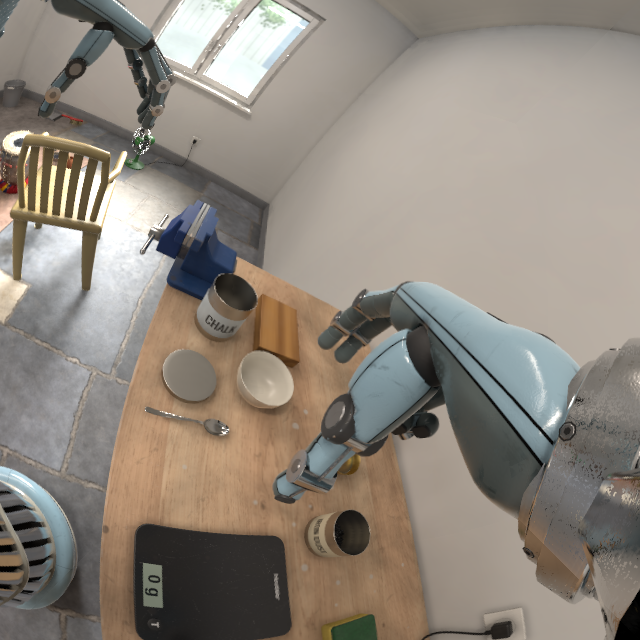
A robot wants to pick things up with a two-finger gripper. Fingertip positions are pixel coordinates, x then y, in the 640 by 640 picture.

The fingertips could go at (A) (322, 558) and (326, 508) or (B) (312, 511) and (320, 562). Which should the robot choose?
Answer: A

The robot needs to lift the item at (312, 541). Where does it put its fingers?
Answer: [[323, 510], [330, 561]]

